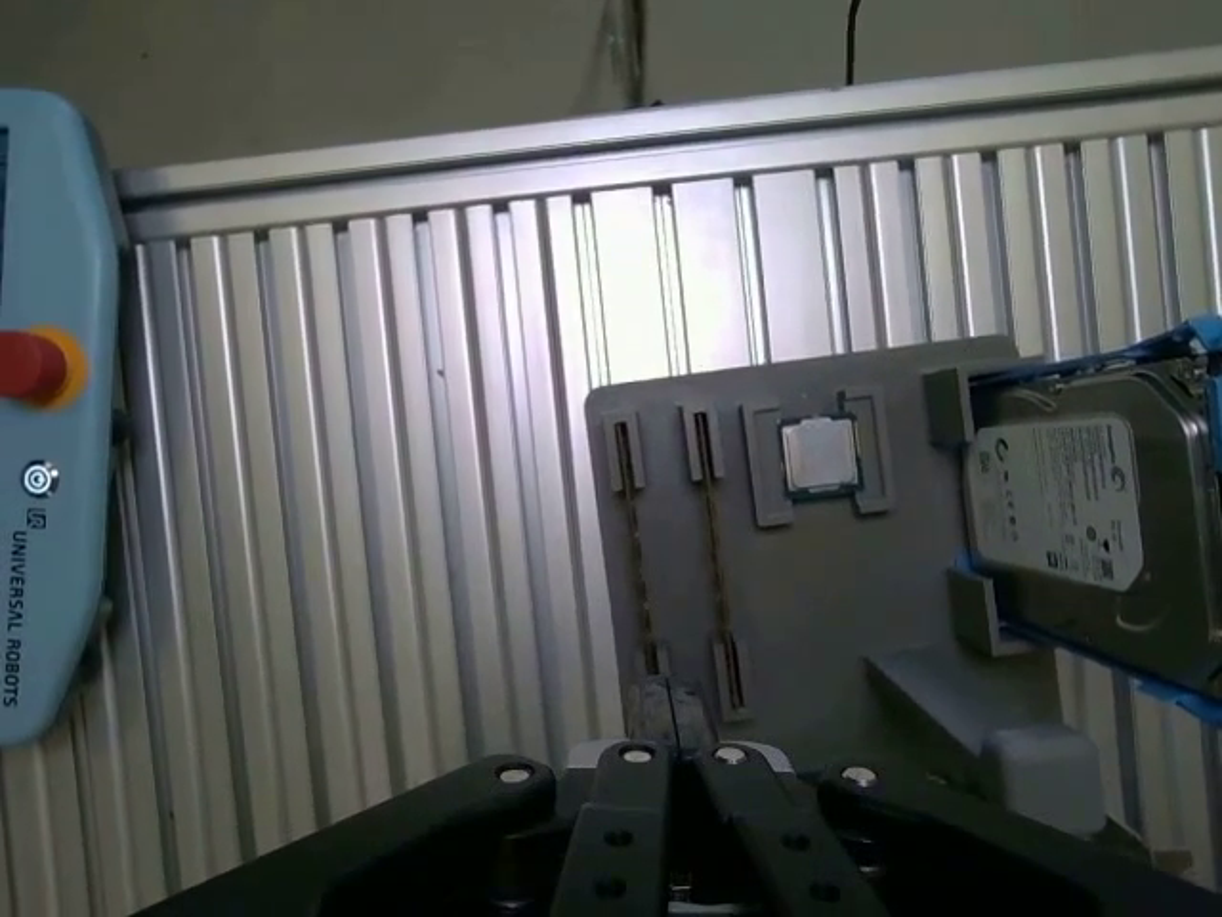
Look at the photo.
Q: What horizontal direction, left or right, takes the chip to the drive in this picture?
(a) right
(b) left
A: (a) right
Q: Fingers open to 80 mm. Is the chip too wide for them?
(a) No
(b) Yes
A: (a) No
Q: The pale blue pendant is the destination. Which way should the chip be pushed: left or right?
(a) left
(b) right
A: (a) left
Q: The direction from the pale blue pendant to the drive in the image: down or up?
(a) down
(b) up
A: (a) down
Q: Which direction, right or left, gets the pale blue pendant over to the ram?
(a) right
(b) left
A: (a) right
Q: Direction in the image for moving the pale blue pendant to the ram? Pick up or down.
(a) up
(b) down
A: (b) down
